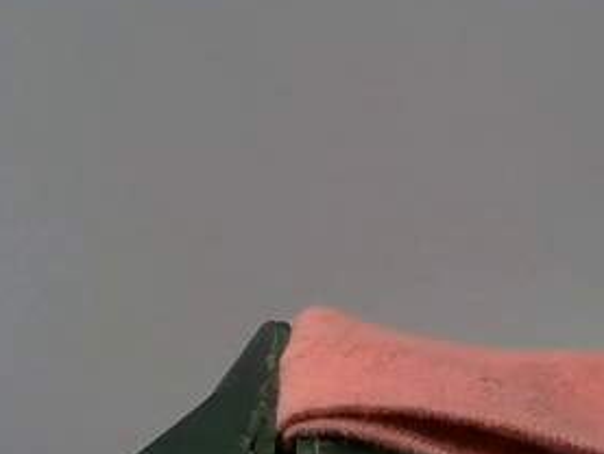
How distant is point [171, 108] from point [589, 206]?
(a) 29.8 inches
(b) 15.2 inches
b
What's the depth to point [376, 219]?
(a) 31.4 inches
(b) 19.5 inches
(c) 7.5 inches
(d) 12.1 inches
a
How far from the camera would you say point [166, 164] is?
(a) 31.7 inches
(b) 16.4 inches
a
